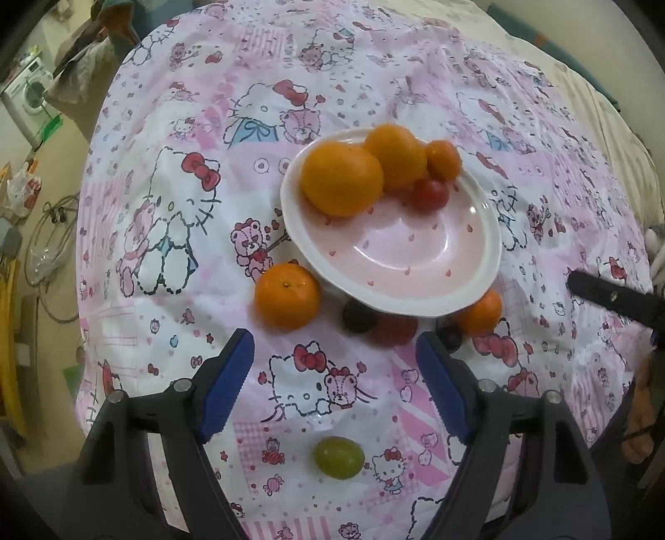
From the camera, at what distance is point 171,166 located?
7.04 inches

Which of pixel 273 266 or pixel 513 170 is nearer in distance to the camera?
pixel 273 266

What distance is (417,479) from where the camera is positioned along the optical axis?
131 mm

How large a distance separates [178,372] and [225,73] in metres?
0.366

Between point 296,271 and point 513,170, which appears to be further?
point 513,170

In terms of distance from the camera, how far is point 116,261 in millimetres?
156

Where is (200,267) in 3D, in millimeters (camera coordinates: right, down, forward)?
(-93, 0, 161)

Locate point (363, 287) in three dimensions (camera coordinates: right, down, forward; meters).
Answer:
(0.020, 0.014, 0.171)

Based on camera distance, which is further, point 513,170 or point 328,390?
point 513,170

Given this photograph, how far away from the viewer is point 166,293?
15.1 cm

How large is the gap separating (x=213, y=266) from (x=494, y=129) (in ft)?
1.329

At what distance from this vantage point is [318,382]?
16.4 cm

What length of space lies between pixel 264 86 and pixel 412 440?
1.313 feet

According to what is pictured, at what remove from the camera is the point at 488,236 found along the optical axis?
0.676 feet

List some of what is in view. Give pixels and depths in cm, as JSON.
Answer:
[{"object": "red cherry tomato", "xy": [430, 194], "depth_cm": 21.4}]

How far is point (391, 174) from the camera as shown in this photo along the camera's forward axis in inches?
8.06

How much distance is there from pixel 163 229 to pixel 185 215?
0.022 meters

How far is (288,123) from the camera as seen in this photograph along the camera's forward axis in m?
0.235
